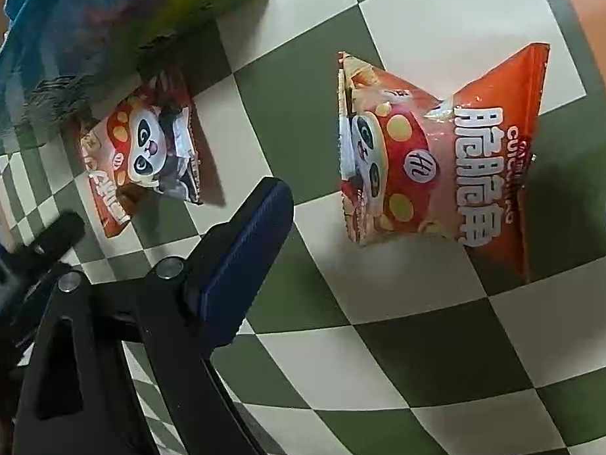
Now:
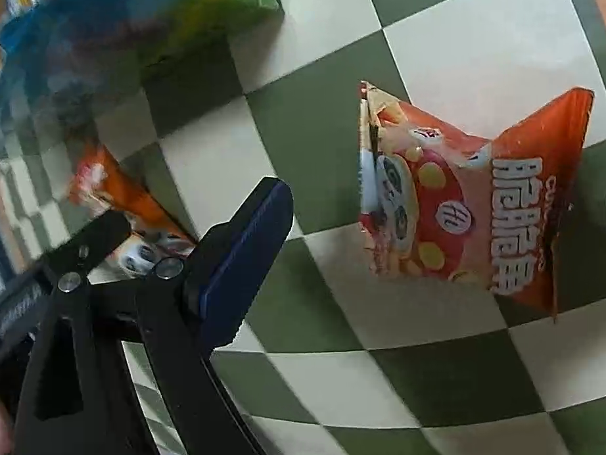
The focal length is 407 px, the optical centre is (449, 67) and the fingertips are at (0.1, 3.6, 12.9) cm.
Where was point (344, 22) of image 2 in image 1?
out of view
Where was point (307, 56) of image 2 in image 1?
[289, 32]
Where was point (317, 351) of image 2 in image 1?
[305, 328]
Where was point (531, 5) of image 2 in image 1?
out of view
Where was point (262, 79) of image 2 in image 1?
[248, 57]
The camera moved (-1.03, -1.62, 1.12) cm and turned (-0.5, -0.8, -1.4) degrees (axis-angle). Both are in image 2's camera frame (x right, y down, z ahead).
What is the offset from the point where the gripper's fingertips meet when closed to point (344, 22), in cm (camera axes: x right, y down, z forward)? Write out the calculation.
In image 1: out of view, so can't triangulate
Depth ≈ 18.3 cm
Right of the camera ≈ -4.9 cm
Down from the camera ≈ -2.1 cm
Offset = (right, down, depth) - fingertips = (-4.9, -2.1, 18.3) - (0.1, 3.6, 12.9) = (-5.0, -5.7, 5.4) cm
Between the fingers? no
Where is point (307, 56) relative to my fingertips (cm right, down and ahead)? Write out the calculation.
In image 1: (289, 32)
Lens distortion: small
Without the rotation = (289, 32) rotated by (0.5, 0.8, 1.4) degrees = (296, 25)
Parallax in y = 25 - 56 = -31 px
Pixels from centre = 25 - 67 = -42 px
Depth = (focal length · move down - pixels from centre · move ahead) / parallax = (407 · (-1.62) - (-42) · 1.12) / (-31) = (-659.34 - (-47.04)) / (-31) = -612.3 / (-31) = 19.8 cm
Right of the camera ≈ -7.2 cm
Down from the camera ≈ -0.6 cm
Offset = (right, down, depth) - fingertips = (-7.2, -0.6, 19.8) - (0.1, 3.6, 12.9) = (-7.3, -4.2, 6.9) cm
Between the fingers? no
